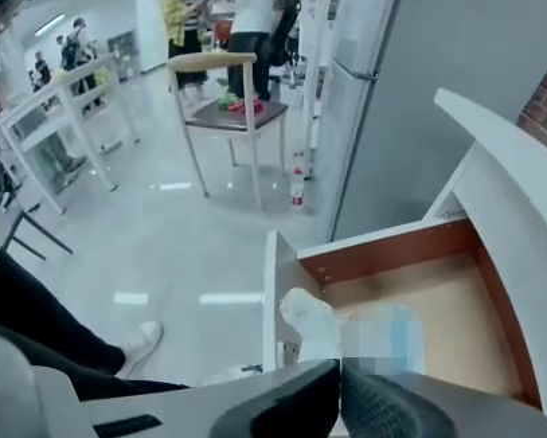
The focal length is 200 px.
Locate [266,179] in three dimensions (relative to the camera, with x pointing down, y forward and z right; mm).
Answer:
(-258, 1373, -47)

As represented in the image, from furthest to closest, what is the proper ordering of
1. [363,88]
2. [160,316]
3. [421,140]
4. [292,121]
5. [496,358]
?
1. [292,121]
2. [160,316]
3. [421,140]
4. [363,88]
5. [496,358]

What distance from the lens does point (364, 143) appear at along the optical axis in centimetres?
55.3

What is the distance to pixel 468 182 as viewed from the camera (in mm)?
158

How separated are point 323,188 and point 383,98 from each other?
486 mm

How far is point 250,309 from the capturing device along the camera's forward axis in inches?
32.54

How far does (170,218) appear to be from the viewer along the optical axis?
1.209 m

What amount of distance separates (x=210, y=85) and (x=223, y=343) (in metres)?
3.439

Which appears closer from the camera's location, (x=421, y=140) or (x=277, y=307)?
(x=277, y=307)

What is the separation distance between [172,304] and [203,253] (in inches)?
11.04

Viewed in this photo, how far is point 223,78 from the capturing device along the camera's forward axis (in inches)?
118.53

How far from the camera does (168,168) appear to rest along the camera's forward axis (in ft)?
5.067

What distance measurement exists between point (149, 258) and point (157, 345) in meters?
0.449

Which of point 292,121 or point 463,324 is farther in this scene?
point 292,121

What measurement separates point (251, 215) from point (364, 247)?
943mm

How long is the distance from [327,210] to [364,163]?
0.875ft

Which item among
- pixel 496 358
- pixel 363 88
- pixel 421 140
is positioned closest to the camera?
pixel 496 358

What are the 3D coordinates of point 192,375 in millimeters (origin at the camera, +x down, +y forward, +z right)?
(581, 671, -356)

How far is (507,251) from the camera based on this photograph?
0.098 m

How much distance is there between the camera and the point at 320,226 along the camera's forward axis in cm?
100.4

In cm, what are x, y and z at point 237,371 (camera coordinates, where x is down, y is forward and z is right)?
(56.9, 67.4, -17.5)

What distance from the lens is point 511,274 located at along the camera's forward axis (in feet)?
0.294
